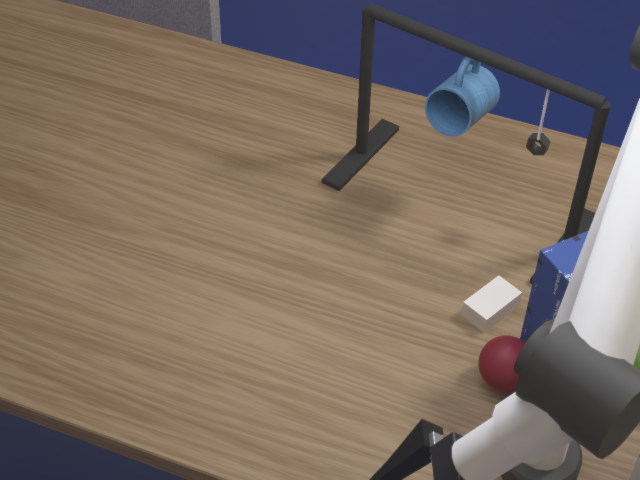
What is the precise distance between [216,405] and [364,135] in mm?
470

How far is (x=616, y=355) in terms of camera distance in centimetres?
81.5

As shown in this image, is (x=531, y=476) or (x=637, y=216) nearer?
(x=637, y=216)

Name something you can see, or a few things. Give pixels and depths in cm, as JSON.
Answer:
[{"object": "nut", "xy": [535, 147], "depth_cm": 144.6}, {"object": "ball", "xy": [500, 362], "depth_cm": 131.4}]

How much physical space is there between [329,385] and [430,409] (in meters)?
0.124

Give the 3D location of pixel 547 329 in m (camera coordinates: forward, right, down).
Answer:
(1.143, 0.230, 0.090)

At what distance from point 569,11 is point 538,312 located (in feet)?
7.532

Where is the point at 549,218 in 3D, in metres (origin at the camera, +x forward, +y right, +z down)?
(1.560, 0.316, -0.030)

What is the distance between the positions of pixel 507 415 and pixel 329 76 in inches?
39.60

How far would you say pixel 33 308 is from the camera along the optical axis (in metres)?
1.436

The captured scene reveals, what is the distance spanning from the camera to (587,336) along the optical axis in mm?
821

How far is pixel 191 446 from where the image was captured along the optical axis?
1298mm

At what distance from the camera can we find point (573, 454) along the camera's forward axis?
1.257 metres

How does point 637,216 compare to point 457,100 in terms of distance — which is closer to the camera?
point 637,216

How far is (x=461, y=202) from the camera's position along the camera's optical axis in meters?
1.579

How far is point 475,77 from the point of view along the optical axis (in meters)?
1.441

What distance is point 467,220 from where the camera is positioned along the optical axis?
1.555 m

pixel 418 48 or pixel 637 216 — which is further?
pixel 418 48
